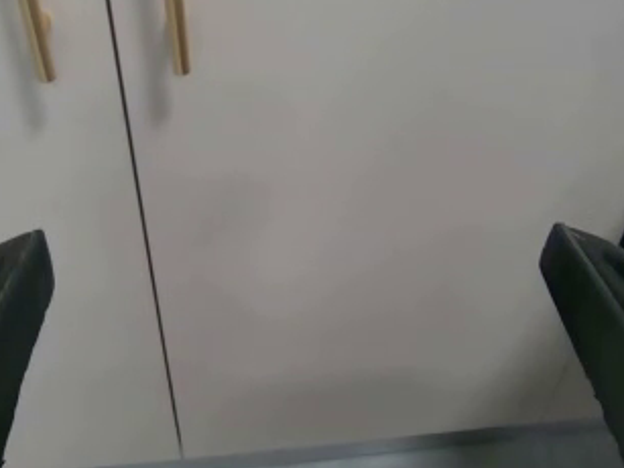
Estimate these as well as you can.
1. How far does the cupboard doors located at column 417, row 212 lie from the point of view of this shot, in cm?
53 centimetres
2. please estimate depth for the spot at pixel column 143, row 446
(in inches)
26 inches
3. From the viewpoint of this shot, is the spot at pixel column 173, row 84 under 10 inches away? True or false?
False
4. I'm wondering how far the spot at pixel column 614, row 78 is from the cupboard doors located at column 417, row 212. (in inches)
6 inches
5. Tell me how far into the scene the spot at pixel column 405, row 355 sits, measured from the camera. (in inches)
25 inches
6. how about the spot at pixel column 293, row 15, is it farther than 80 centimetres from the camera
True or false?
False
